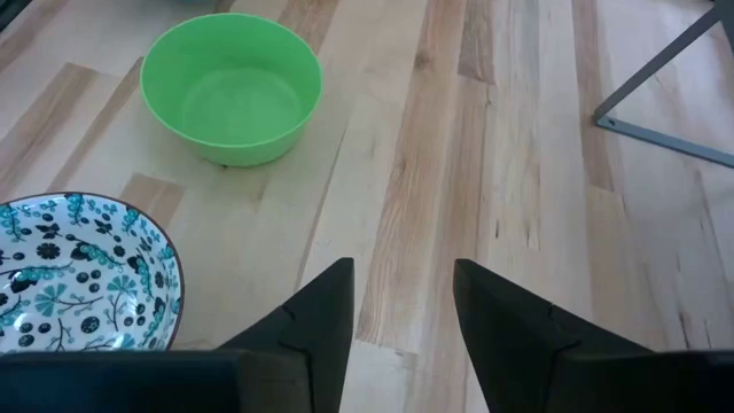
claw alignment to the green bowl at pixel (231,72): Left by 4.9 inches, then up by 2.1 inches
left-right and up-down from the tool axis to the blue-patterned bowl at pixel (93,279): Left by 6.7 inches, then down by 2.3 inches
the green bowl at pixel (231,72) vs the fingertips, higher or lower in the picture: Higher
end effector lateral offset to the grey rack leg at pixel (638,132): Right by 10.3 inches
